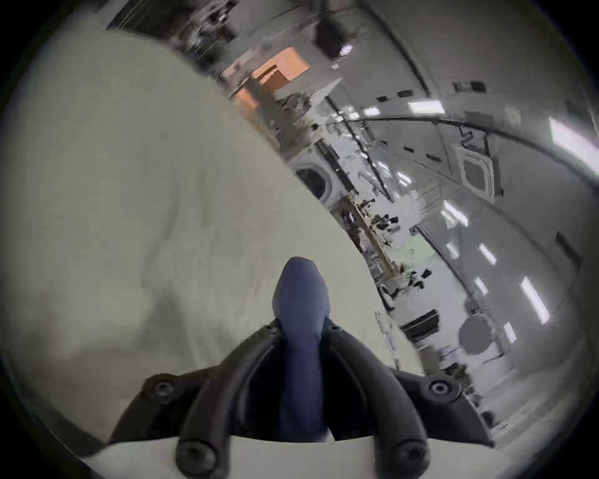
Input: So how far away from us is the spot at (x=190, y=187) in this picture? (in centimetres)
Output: Approximately 24.8 cm
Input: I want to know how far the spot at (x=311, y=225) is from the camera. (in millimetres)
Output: Approximately 702 mm
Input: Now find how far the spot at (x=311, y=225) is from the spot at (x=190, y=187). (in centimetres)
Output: Approximately 50.8 cm
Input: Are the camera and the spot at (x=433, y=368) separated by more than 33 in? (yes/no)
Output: Yes
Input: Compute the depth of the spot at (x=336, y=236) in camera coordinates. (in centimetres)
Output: Approximately 100.1 cm
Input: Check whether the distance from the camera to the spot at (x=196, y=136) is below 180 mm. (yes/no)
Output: No
